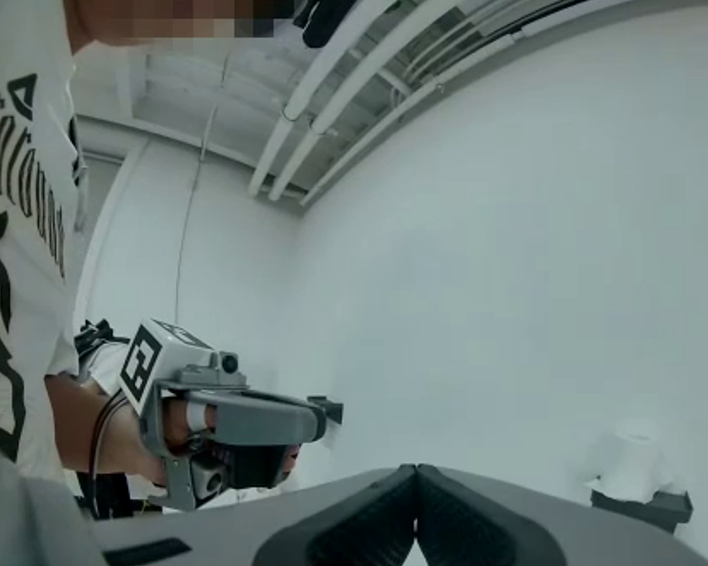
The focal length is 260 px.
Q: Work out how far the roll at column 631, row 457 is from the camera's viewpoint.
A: About 21.3 cm from the camera.
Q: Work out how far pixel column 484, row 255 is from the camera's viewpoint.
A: About 65.1 cm from the camera.
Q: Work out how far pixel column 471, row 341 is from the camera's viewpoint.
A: About 60.4 cm from the camera.
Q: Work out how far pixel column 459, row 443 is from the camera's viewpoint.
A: About 53.1 cm from the camera.
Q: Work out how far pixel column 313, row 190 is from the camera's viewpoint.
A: About 202.0 cm from the camera.
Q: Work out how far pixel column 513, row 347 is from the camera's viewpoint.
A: About 49.9 cm from the camera.
